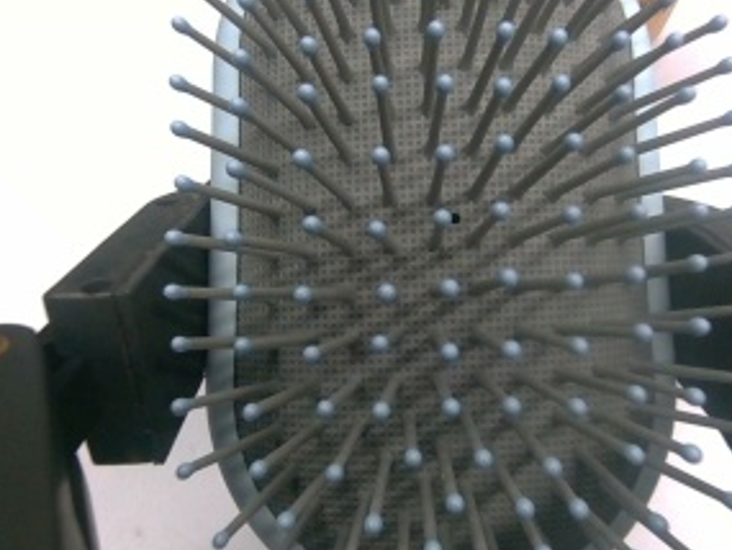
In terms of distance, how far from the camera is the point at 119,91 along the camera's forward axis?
0.832ft

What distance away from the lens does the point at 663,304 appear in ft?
0.284

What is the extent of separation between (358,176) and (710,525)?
14.8 cm

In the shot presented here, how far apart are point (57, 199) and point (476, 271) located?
19.6 cm

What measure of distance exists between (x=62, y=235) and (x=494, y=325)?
18.6 centimetres

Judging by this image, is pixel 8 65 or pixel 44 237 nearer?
pixel 44 237

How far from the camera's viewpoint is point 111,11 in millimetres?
283

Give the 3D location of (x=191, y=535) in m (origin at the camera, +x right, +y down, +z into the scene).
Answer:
(-0.049, 0.073, 0.161)

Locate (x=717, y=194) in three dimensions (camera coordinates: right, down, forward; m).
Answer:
(0.139, -0.032, 0.210)

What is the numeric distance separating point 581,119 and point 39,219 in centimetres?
20.7

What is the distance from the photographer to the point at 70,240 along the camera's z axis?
0.700 feet

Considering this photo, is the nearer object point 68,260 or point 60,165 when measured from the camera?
point 68,260

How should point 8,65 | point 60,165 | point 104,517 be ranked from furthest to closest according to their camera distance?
point 8,65, point 60,165, point 104,517

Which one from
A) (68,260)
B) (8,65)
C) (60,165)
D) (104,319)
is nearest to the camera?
(104,319)

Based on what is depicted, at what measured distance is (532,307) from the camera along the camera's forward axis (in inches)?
3.39

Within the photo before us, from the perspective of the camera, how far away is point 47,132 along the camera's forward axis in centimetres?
24.2

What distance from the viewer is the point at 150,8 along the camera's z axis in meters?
0.284

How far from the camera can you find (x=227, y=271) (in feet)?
0.297

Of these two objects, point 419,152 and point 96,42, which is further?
point 96,42

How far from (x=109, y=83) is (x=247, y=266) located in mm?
209

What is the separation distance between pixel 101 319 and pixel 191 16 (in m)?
0.252

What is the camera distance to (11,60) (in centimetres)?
26.7

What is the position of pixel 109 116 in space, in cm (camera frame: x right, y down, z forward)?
(-11.0, -6.8, 24.6)
